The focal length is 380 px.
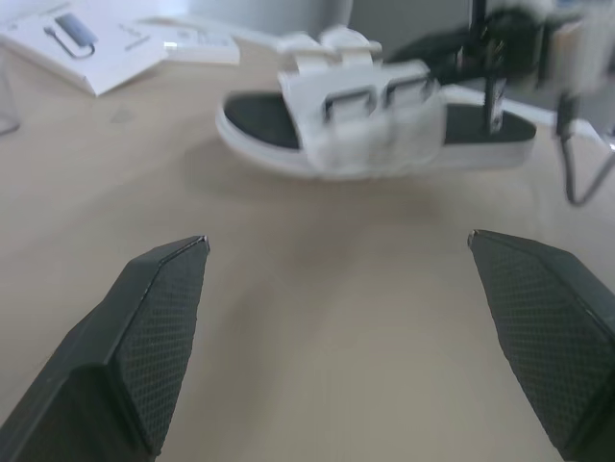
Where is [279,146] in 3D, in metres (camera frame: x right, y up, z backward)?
(-0.018, 0.055, -0.246)

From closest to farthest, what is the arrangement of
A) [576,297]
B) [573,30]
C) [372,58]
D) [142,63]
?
1. [576,297]
2. [573,30]
3. [372,58]
4. [142,63]

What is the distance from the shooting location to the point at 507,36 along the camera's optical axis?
0.259m

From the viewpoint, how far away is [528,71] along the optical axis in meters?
0.257

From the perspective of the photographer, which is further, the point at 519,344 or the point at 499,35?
the point at 499,35

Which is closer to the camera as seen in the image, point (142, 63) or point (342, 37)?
point (342, 37)

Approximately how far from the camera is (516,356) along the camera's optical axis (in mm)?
81

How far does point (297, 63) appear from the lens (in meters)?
0.295

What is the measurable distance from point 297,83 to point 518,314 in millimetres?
231

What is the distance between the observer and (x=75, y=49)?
0.397 metres

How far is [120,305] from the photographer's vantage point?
63 millimetres

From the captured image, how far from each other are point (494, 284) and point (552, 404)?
0.029 meters

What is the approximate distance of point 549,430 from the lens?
0.070m

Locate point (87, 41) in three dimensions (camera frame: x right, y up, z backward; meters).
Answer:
(-0.238, 0.206, -0.405)

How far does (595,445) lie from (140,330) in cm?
7.7

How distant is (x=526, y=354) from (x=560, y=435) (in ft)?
0.049

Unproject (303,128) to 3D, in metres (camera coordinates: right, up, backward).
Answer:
(-0.003, 0.068, -0.249)

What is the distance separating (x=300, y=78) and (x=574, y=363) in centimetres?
25.2

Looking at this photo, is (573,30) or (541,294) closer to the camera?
(541,294)

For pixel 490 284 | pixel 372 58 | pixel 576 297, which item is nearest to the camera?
pixel 576 297

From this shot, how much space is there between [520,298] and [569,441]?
0.087 ft

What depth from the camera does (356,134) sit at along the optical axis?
247mm

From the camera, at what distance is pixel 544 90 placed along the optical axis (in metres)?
0.255
